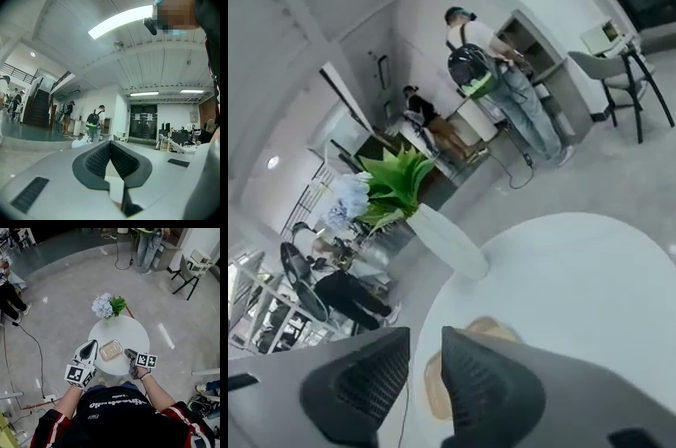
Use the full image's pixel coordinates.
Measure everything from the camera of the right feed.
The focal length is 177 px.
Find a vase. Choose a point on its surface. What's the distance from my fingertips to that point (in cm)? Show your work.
Where the fingertips would meet: pixel (415, 324), depth: about 10.7 cm
Vase: pixel (445, 242), depth: about 34.0 cm
Ahead = object depth - fingertip depth = 34.0 - 10.7 = 23.3 cm
Right of the fingertips: about 4.4 cm
Down from the fingertips: about -5.2 cm
Distance = sqrt(ahead^2 + right^2 + down^2) = sqrt(23.3^2 + 4.4^2 + (-5.2)^2) = 24.3 cm
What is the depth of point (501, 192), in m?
1.96
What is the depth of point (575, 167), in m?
1.24
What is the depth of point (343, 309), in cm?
181.4
